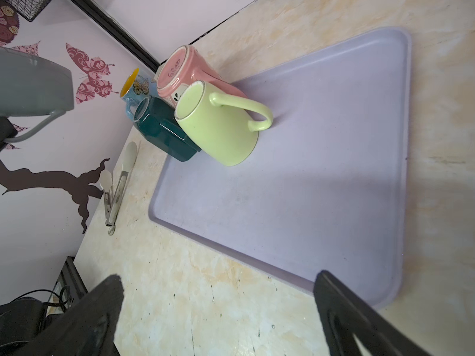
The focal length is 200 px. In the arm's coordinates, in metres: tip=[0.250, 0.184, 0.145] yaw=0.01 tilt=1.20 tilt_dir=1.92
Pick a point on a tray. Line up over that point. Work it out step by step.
Tray: pixel (300, 211)
Going straight down, the gripper lands at: (316, 302)
Offset right in the picture ~ 0.005 m (measured parallel to the ground, though from here the point appears left of the landing spot)
Offset up in the picture ~ 0.078 m
Picture right, in the arm's axes = (cos(yaw), sin(yaw)) = (cos(0.01), sin(0.01)) = (1.000, 0.010)
Picture up, in the arm's axes = (-sin(yaw), cos(yaw)) = (-0.010, 1.000)
Move = offset right * picture right + offset up * picture up = 0.005 * (1.000, 0.010) + 0.078 * (-0.010, 1.000) = (0.004, 0.078) m
New position = tip + move = (0.250, 0.184) + (0.004, 0.078) = (0.254, 0.262) m
Distance to move = sqrt(0.004**2 + 0.078**2) = 0.078 m
Lined up before moving (within 0.02 m)? 0.078 >= 0.02, so no
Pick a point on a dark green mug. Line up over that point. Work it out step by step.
Dark green mug: pixel (155, 124)
Going straight down, the gripper lands at: (316, 302)
Offset right in the picture ~ -0.161 m
Offset up in the picture ~ 0.235 m
Picture right, in the arm's axes = (cos(yaw), sin(yaw)) = (cos(0.01), sin(0.01)) = (1.000, 0.010)
Picture up, in the arm's axes = (-sin(yaw), cos(yaw)) = (-0.010, 1.000)
Move = offset right * picture right + offset up * picture up = -0.161 * (1.000, 0.010) + 0.235 * (-0.010, 1.000) = (-0.163, 0.233) m
New position = tip + move = (0.250, 0.184) + (-0.163, 0.233) = (0.087, 0.417) m
Distance to move = sqrt((-0.163)**2 + 0.233**2) = 0.284 m
Lined up before moving (within 0.02 m)? 0.284 >= 0.02, so no
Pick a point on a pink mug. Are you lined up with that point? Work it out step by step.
Pink mug: pixel (187, 68)
Going straight down, the gripper lands at: (316, 302)
Offset right in the picture ~ -0.065 m
Offset up in the picture ~ 0.258 m
Picture right, in the arm's axes = (cos(yaw), sin(yaw)) = (cos(0.01), sin(0.01)) = (1.000, 0.010)
Picture up, in the arm's axes = (-sin(yaw), cos(yaw)) = (-0.010, 1.000)
Move = offset right * picture right + offset up * picture up = -0.065 * (1.000, 0.010) + 0.258 * (-0.010, 1.000) = (-0.068, 0.257) m
New position = tip + move = (0.250, 0.184) + (-0.068, 0.257) = (0.182, 0.441) m
Distance to move = sqrt((-0.068)**2 + 0.257**2) = 0.266 m
Lined up (within 0.02 m)? 0.266 >= 0.02, so no
